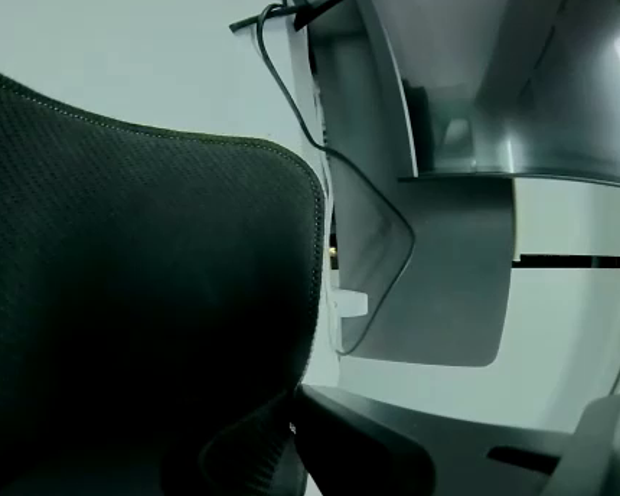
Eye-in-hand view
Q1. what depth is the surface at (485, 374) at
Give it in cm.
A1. 41.2 cm

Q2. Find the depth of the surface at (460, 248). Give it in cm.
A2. 25.5 cm

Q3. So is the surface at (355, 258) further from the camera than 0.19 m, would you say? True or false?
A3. True

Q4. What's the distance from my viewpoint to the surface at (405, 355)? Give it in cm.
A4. 28.7 cm

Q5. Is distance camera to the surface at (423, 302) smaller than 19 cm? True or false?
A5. False

